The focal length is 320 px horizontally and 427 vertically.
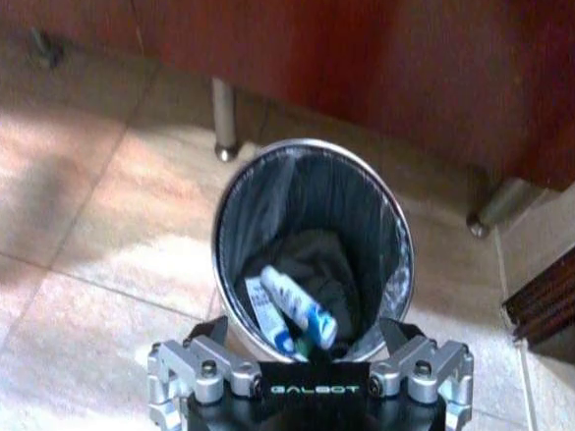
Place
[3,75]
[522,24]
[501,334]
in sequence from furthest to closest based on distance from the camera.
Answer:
[3,75] > [501,334] > [522,24]

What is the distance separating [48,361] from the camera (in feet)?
1.725

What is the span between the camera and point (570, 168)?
1.745 feet

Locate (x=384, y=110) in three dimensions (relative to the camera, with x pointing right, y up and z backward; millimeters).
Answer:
(161, 131, -536)

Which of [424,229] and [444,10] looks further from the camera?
[424,229]

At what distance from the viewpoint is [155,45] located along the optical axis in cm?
55.5

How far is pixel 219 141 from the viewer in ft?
2.402

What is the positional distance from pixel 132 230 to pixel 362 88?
0.488m

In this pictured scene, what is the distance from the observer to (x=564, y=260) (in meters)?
0.534

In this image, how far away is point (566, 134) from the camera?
1.628 feet

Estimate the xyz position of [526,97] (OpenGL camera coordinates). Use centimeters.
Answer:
(35.3, 13.1, -47.4)

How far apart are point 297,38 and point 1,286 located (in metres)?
0.612

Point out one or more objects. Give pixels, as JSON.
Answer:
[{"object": "trash", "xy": [299, 309]}]

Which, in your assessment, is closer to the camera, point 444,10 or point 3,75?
point 444,10

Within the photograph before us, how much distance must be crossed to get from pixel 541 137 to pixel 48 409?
84.2 centimetres

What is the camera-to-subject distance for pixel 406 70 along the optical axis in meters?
0.485

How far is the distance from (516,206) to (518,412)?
310mm

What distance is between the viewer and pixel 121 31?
55.4 centimetres
